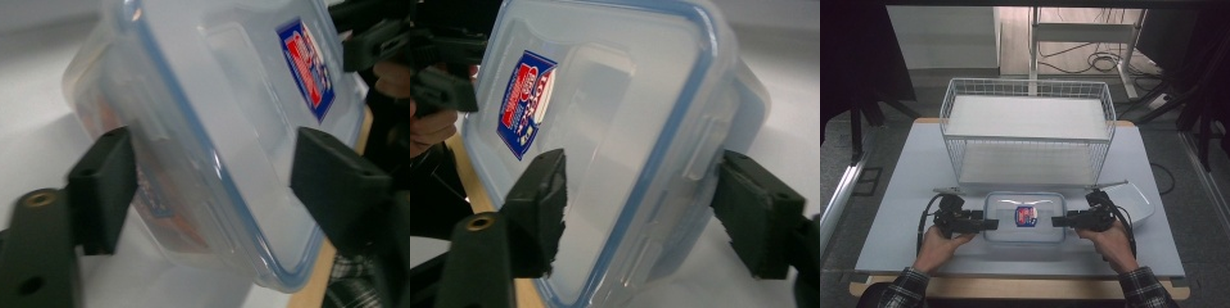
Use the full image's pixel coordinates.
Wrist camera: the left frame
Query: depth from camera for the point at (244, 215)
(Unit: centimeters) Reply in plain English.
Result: Relative to the camera, the point at (244, 215) sits at a depth of 8.9 cm.
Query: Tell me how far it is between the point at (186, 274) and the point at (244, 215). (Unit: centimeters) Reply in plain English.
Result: A straight line from the point at (186, 274) to the point at (244, 215) would be 7.4 cm long.
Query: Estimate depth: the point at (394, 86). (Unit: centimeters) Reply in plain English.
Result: The point at (394, 86) sits 25.4 cm from the camera.
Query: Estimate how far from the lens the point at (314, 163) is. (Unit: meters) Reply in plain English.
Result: The range from the camera to the point at (314, 163) is 0.093 m.
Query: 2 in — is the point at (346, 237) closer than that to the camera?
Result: no
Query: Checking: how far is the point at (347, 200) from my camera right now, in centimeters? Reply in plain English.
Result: The depth of the point at (347, 200) is 7.8 cm.
